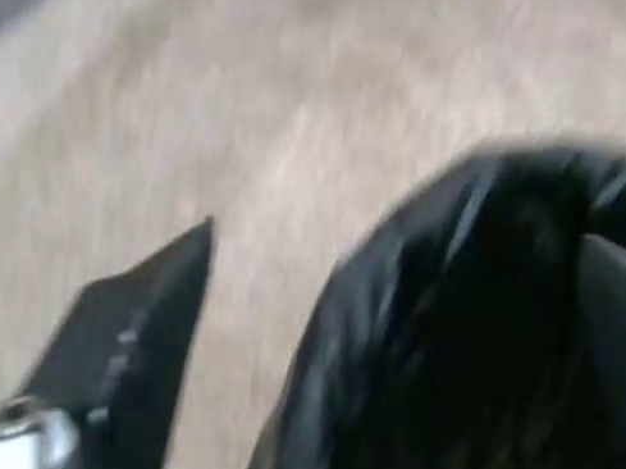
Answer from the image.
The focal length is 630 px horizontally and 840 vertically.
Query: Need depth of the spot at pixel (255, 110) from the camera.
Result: About 64.0 centimeters.
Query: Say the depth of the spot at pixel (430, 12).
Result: About 79.1 centimeters.
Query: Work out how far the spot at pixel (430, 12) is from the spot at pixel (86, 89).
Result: About 41.9 centimeters.
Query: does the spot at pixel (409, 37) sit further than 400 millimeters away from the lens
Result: Yes.
